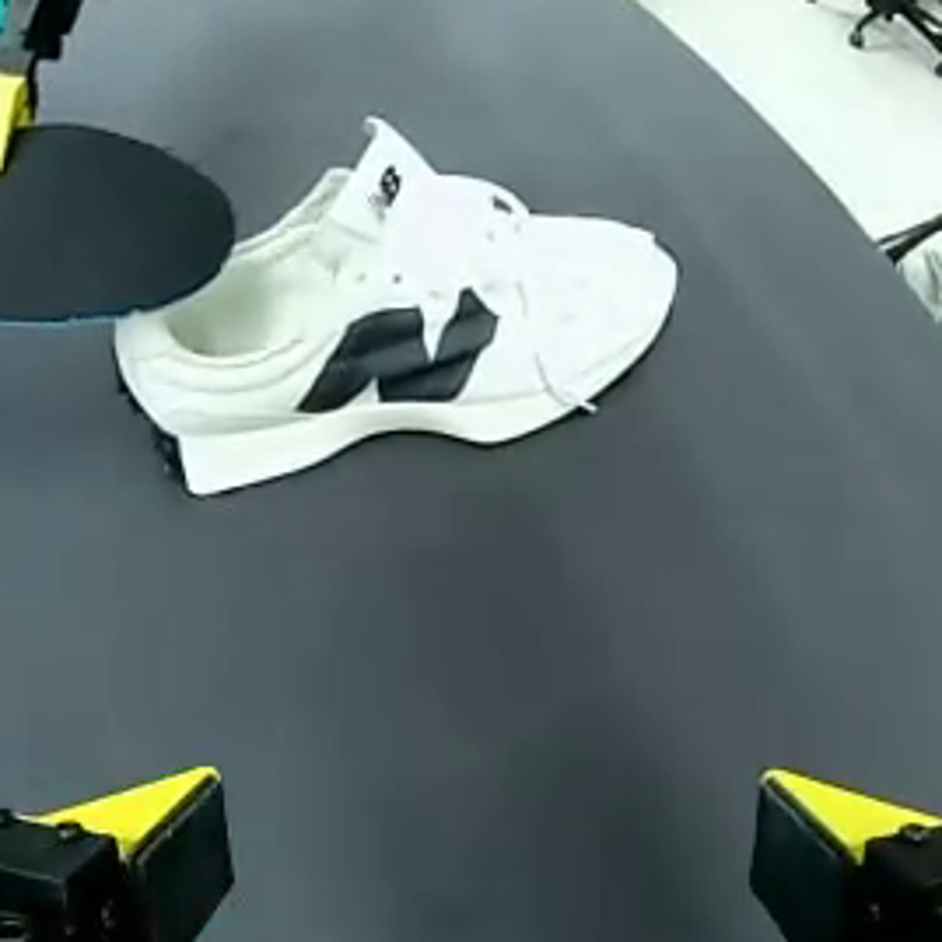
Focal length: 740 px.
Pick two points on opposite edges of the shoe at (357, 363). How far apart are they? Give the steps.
Physical span ≈ 22.4 cm
Endpoints: (197, 492), (541, 216)
Span in pixels = √((541 − 197)² + (492 − 216)²) = 441 px
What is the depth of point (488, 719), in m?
0.313
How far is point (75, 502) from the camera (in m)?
0.356
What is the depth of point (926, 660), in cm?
32.6
